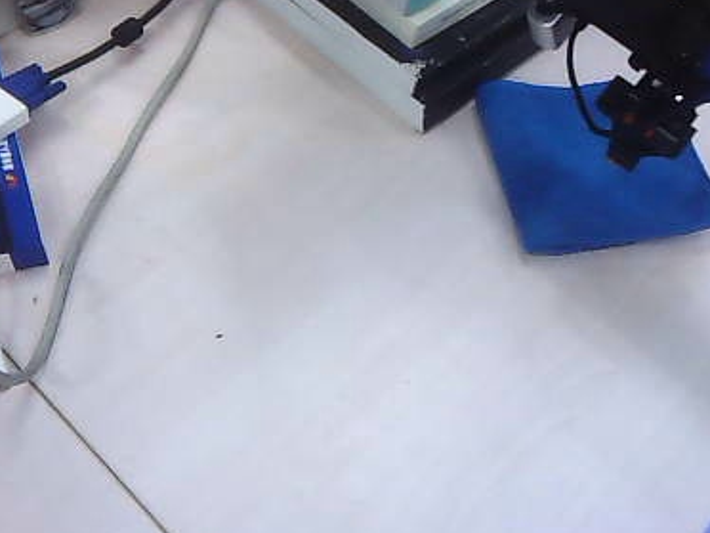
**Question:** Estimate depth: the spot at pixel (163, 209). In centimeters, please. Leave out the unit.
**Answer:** 60.6

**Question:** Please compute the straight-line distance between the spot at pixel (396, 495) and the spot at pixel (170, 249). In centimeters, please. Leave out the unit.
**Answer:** 22.2

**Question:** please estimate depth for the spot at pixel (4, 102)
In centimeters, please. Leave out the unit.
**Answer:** 59.8

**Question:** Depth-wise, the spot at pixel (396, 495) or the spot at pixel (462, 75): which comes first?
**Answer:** spot at pixel (396, 495)

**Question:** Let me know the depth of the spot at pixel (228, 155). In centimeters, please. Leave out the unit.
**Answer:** 63.6

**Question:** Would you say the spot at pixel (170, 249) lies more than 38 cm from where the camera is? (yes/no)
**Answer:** Yes

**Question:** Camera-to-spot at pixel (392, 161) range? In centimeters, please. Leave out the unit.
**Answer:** 64.6

